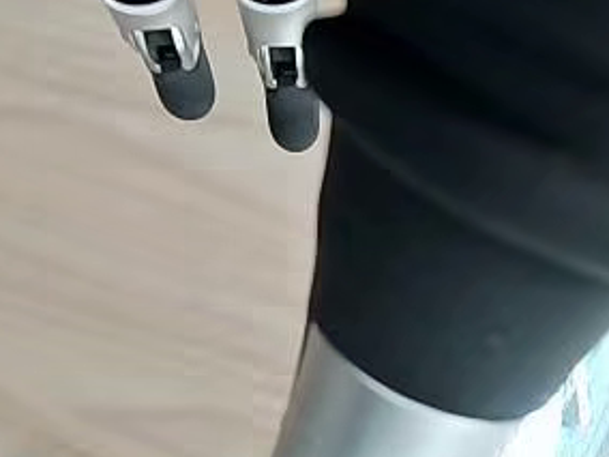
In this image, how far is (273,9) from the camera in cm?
15.1

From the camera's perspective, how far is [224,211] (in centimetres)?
43.7

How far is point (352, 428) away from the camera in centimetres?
8.0

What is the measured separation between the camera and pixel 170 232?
45.7 centimetres

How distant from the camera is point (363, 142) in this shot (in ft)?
0.220

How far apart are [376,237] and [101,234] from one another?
434 mm

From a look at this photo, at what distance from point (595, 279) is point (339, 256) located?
0.087 ft

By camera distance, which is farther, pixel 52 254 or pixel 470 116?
pixel 52 254

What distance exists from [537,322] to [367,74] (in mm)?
29

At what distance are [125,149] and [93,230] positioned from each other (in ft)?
0.219

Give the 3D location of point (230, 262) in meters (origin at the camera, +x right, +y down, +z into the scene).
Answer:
(-0.049, 0.023, 0.445)

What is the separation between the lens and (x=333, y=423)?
8.2 cm

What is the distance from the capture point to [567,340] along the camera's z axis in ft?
0.220

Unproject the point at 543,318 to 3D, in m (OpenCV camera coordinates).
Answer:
(0.024, 0.009, 0.066)

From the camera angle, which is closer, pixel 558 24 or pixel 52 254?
pixel 558 24

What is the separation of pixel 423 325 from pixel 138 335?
17.51 inches

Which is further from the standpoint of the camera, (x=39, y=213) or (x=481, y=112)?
(x=39, y=213)

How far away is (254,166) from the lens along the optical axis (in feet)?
1.379

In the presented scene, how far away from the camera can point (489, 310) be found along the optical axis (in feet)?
0.217

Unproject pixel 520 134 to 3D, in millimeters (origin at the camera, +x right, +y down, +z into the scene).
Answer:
(18, -8, 58)

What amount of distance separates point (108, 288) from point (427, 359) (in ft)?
1.460
